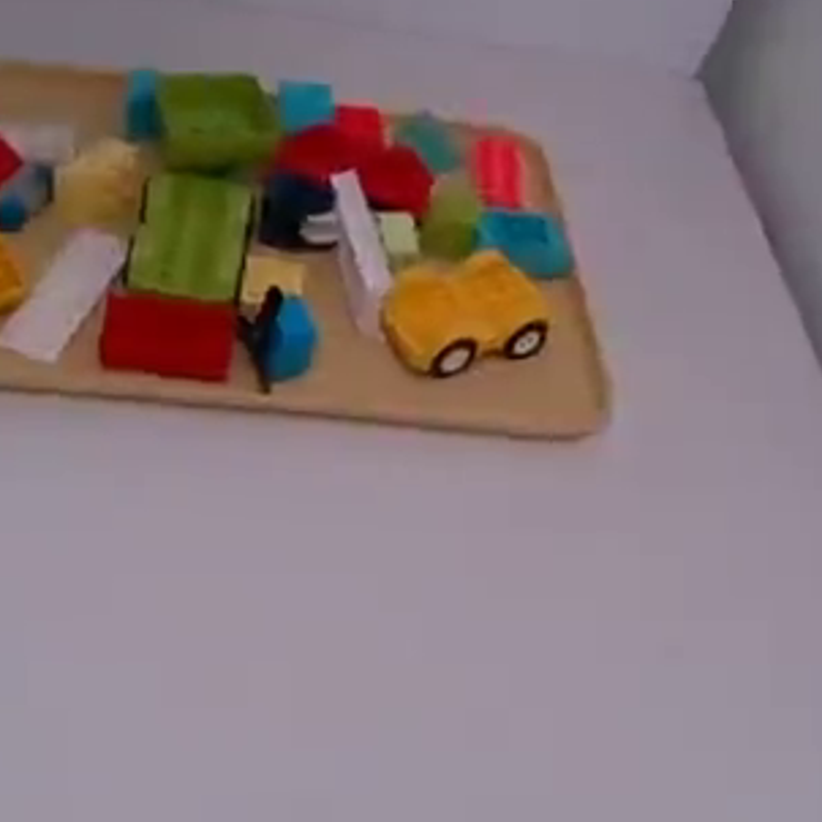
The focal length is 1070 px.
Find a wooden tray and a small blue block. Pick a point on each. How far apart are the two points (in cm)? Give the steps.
Wooden tray: at (548, 396), depth ≈ 58.2 cm
Small blue block: at (532, 238), depth ≈ 63.7 cm
Gap across the image ≈ 9.5 cm
Depth gap = 63.7 - 58.2 = 5.5 cm
Distance = √(gap across the image² + depth gap²) = √(9.5² + 5.5²) = 11.0 cm
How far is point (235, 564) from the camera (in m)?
0.481
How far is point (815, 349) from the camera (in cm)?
69.4
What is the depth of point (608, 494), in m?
0.550
